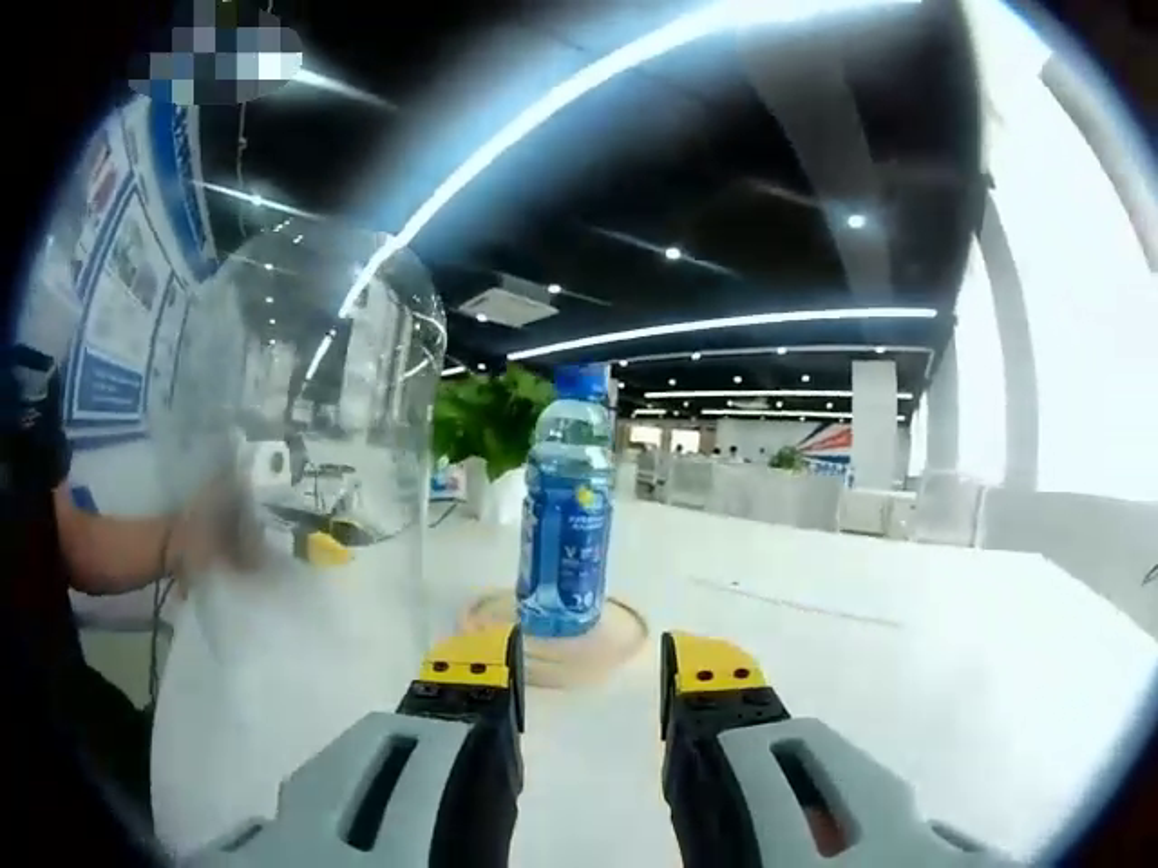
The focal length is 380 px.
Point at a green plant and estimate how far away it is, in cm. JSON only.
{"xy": [484, 415], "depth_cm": 66.1}
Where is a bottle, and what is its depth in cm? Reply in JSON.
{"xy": [561, 586], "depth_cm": 27.0}
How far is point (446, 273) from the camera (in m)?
3.581
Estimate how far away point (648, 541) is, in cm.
71.4
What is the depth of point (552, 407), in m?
0.290
